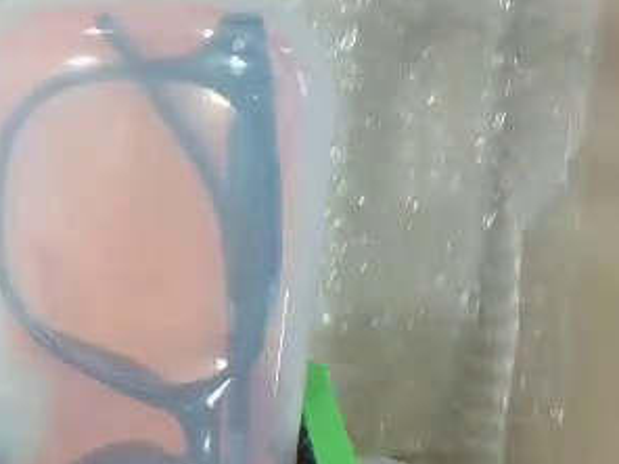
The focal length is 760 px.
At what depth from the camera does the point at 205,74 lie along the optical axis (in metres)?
0.109

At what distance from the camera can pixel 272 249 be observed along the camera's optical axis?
11.7 centimetres

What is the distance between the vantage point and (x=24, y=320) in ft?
0.372

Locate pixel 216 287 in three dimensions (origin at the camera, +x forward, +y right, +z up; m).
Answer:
(0.116, -0.014, -0.009)

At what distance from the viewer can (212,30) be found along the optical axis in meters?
0.108

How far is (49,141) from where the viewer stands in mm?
108

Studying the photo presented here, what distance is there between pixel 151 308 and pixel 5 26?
49 mm

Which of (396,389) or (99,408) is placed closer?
(99,408)

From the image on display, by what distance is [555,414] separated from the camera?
0.675 ft

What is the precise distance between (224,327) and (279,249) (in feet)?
0.049

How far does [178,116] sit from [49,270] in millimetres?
31

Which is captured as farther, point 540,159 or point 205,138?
point 540,159

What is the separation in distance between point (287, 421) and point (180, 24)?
6.7cm

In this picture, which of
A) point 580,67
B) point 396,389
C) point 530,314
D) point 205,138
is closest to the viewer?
point 205,138

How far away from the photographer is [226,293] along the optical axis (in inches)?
4.60

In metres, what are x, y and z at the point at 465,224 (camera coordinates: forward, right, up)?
(0.211, 0.044, 0.002)

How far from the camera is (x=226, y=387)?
0.396ft

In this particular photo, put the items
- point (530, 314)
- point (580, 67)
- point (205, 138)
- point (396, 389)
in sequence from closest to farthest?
point (205, 138) < point (580, 67) < point (530, 314) < point (396, 389)

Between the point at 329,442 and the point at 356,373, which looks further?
the point at 356,373

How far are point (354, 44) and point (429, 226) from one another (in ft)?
0.181

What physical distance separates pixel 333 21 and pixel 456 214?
2.51 inches

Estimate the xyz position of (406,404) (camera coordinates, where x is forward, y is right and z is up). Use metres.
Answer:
(0.236, 0.032, -0.055)

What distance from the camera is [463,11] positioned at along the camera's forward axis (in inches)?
7.55
